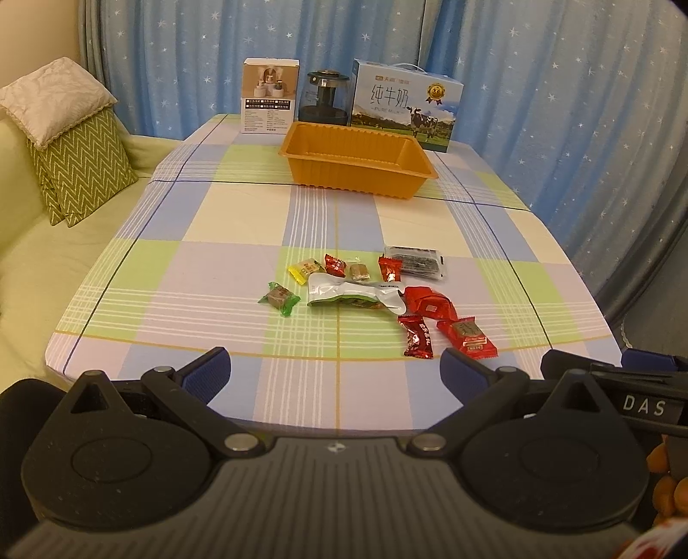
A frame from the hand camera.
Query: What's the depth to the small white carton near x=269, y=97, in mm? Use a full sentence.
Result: The depth of the small white carton near x=269, y=97 is 674 mm.
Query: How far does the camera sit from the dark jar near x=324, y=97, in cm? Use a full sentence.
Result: Along the camera's viewing axis, the dark jar near x=324, y=97 is 70.4 cm out.
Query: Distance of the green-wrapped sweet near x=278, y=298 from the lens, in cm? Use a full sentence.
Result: In camera coordinates, the green-wrapped sweet near x=278, y=298 has a depth of 34.8 cm.
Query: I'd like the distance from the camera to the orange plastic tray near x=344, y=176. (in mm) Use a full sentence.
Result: The camera is separated from the orange plastic tray near x=344, y=176 by 528 mm.
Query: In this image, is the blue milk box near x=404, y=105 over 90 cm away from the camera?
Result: no
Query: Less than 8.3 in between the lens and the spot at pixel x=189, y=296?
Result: no
